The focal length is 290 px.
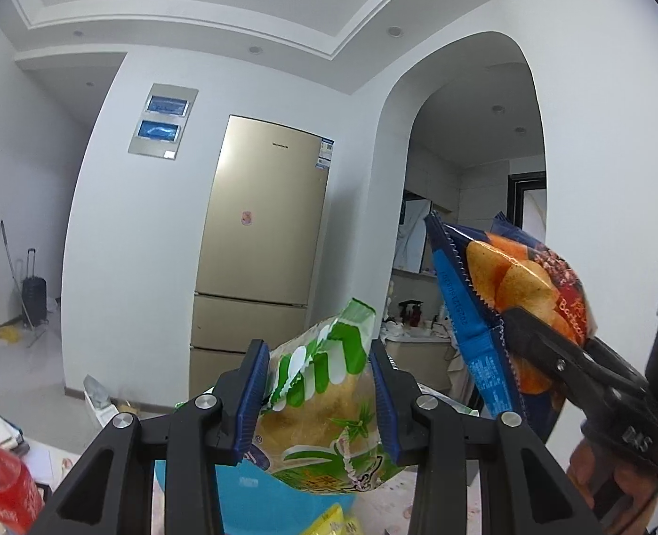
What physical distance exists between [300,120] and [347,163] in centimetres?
45.6

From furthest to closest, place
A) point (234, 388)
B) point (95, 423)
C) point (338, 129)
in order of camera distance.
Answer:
point (338, 129)
point (95, 423)
point (234, 388)

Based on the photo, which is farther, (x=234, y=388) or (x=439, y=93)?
(x=439, y=93)

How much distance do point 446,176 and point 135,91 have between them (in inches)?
100.26

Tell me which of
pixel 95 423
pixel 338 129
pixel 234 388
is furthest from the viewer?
pixel 338 129

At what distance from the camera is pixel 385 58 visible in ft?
4.660

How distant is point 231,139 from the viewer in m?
1.157

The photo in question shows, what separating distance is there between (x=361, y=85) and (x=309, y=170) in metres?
1.010

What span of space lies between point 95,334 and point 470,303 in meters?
2.009

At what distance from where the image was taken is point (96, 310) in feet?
4.435

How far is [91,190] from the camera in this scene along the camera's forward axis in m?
1.277

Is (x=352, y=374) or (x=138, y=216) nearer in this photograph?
(x=352, y=374)

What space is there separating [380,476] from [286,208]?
1.262 m

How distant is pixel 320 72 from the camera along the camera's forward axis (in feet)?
5.562

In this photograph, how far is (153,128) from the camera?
4.605 ft

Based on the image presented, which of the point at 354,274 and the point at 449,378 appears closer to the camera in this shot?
the point at 354,274

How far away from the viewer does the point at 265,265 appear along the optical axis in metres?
1.270

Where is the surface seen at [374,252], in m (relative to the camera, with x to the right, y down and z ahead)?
(0.251, -0.084, 1.584)

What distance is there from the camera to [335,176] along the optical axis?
192.7cm

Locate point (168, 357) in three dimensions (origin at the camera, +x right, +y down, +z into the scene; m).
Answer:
(-1.018, 0.574, 1.571)

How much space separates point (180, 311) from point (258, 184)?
94.8 cm

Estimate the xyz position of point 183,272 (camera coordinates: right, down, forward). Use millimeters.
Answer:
(-876, 28, 1587)

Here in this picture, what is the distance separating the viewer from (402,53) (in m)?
1.334
